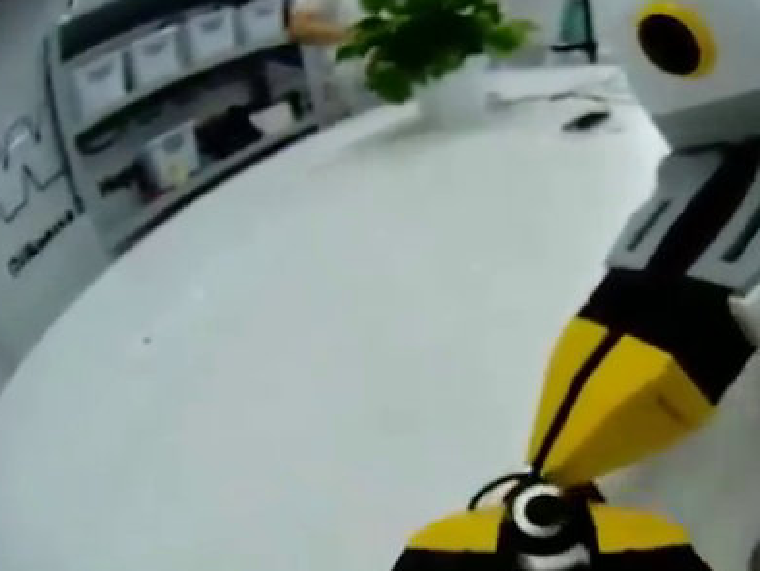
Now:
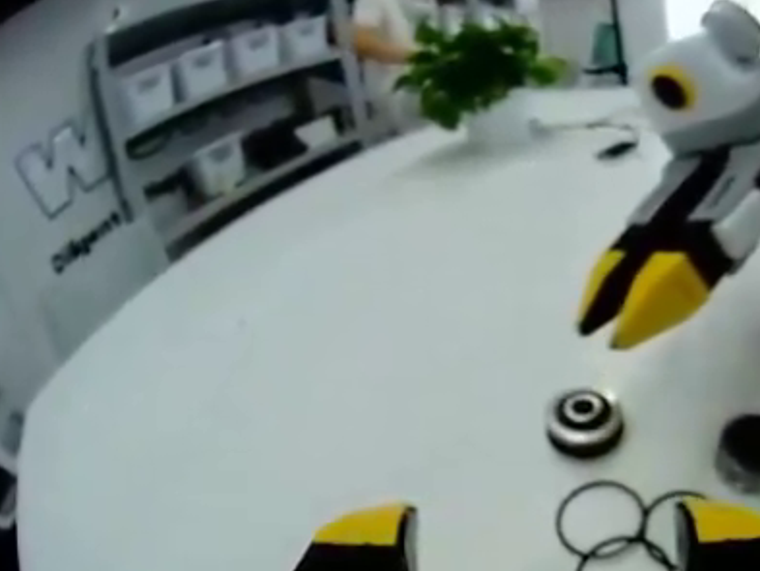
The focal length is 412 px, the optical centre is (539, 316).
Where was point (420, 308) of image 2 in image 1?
[333, 325]
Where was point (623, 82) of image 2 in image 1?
[592, 60]
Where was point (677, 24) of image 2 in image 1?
hidden
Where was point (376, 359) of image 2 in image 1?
[273, 399]
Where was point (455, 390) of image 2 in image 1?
[365, 455]
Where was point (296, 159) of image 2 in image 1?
[251, 146]
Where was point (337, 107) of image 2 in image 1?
[295, 91]
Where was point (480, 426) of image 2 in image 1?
[397, 519]
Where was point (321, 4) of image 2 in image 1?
out of view
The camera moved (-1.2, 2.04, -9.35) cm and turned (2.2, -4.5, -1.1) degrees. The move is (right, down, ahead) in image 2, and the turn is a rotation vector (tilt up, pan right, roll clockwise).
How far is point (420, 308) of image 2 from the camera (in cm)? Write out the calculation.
In image 1: (333, 325)
Lens distortion: too large to triangulate
Depth: about 35.4 cm
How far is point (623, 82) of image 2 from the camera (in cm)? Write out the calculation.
In image 1: (592, 60)
Lens distortion: too large to triangulate
Depth: about 189.1 cm
